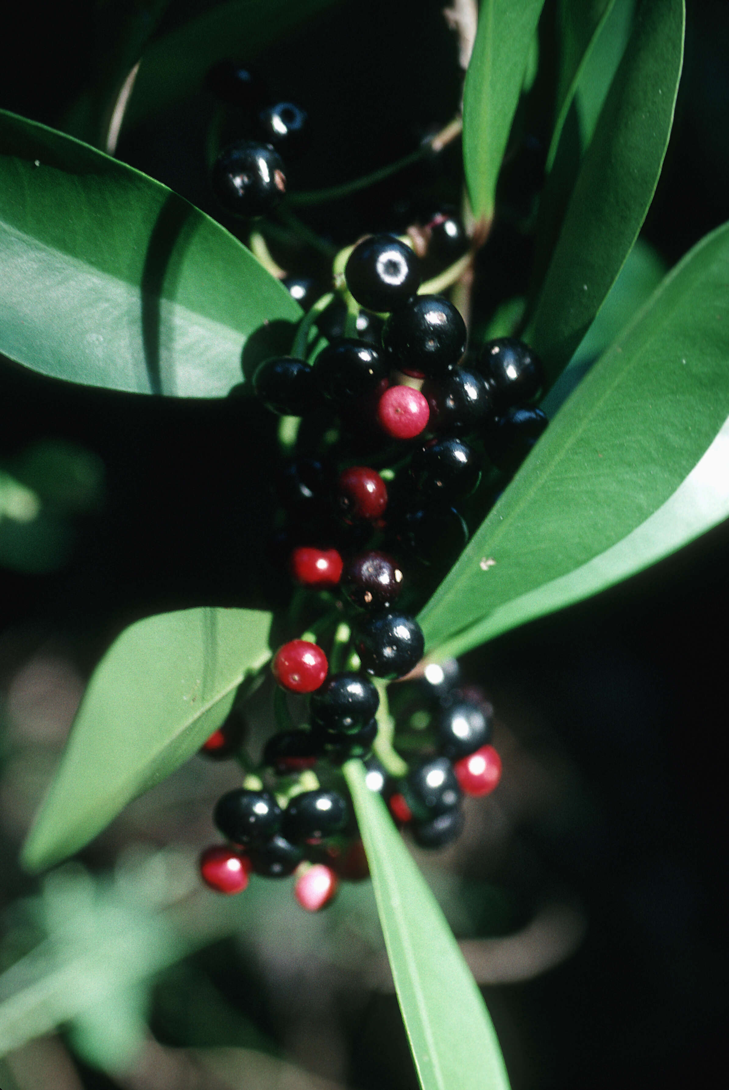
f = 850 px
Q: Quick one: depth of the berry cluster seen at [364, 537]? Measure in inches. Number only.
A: 3.2
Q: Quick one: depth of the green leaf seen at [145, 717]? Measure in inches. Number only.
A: 2.8
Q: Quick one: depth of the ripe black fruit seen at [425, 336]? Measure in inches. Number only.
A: 2.8
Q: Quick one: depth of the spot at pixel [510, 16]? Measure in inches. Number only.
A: 2.8
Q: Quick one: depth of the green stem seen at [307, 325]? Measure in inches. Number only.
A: 3.0
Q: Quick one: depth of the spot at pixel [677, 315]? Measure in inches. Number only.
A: 2.4
